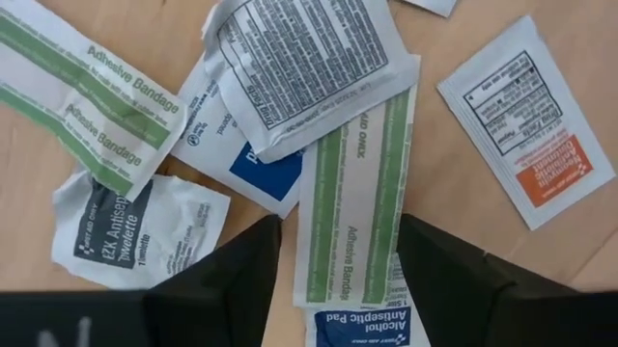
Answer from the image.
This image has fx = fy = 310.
Gripper needs to face the green-striped bandage strip at (357,198). What's the shift across and up/down? Use mm.
5 millimeters to the right and 13 millimeters up
Estimate the camera's range to the green-striped bandage strip at (357,198).
[a] 103 millimeters
[b] 57 millimeters
a
